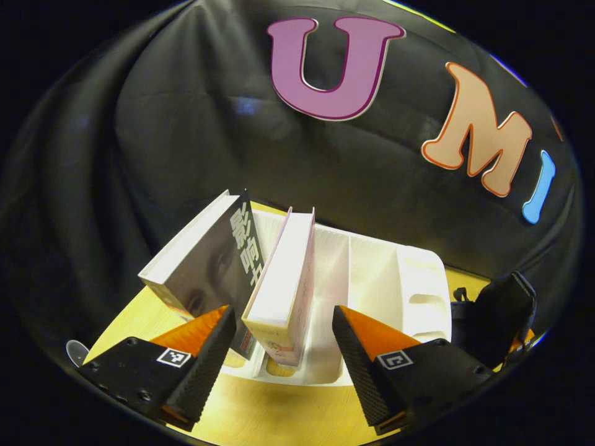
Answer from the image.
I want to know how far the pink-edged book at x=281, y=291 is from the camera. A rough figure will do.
13 centimeters
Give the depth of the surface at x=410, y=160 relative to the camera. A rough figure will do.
36 centimeters
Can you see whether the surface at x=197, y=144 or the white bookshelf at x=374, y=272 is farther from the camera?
The surface at x=197, y=144
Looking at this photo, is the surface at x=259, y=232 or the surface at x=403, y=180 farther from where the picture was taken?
The surface at x=403, y=180
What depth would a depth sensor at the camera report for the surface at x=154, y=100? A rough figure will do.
28 centimeters
